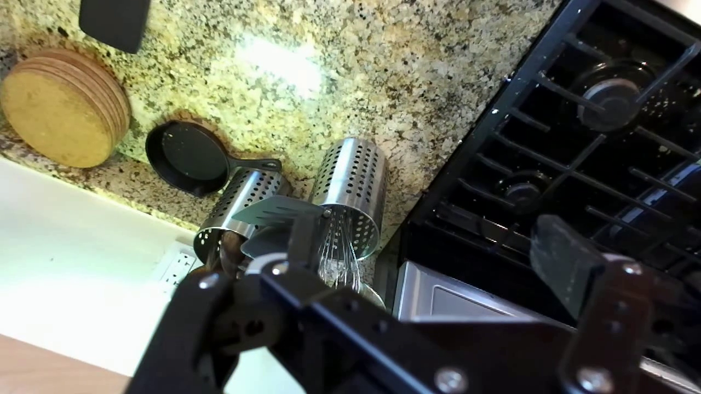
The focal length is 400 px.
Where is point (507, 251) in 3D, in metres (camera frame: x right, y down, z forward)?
(0.301, 0.105, 0.782)

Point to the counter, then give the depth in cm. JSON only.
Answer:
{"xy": [416, 50], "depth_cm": 58.4}

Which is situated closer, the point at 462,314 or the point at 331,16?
the point at 331,16

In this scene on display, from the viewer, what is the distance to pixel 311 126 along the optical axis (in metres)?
0.689

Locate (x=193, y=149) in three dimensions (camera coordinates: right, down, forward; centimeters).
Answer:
(-29.9, -9.0, 75.1)

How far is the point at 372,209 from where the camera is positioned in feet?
1.880

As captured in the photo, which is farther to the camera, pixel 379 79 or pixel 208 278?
pixel 379 79

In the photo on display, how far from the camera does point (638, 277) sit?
0.369 feet

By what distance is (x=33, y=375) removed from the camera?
0.865 ft

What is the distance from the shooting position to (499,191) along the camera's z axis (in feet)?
2.281

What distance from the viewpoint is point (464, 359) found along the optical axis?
0.263 feet

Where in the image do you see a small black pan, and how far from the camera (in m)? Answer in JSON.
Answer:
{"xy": [194, 153], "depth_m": 0.756}

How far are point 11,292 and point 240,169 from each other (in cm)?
37.8

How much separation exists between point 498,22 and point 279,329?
0.555 metres

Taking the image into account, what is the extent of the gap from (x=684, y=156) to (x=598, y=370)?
2.270ft

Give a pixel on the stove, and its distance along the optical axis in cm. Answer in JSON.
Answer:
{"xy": [575, 137], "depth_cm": 60.9}

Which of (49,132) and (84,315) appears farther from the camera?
(49,132)

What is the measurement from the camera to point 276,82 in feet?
2.127

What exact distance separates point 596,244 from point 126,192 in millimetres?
859

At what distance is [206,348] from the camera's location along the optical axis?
0.283 ft
